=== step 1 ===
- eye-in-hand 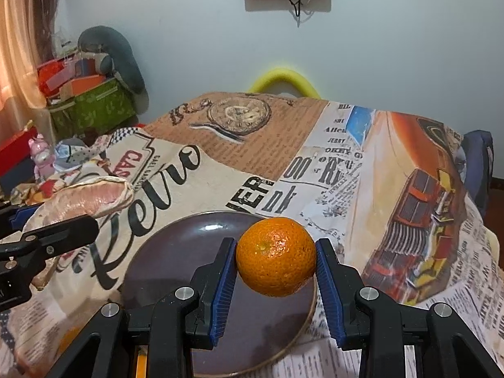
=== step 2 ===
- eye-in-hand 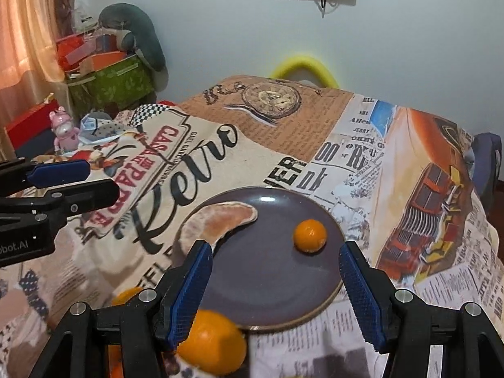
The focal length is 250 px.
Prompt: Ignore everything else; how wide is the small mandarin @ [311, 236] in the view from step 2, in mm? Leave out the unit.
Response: 38

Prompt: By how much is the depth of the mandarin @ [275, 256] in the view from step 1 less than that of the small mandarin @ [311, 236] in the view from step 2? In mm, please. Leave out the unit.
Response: 168

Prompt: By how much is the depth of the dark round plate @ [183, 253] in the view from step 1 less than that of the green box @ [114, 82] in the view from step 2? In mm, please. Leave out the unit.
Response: 885

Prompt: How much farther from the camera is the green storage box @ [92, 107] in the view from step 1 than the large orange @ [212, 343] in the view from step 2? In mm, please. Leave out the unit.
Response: 942

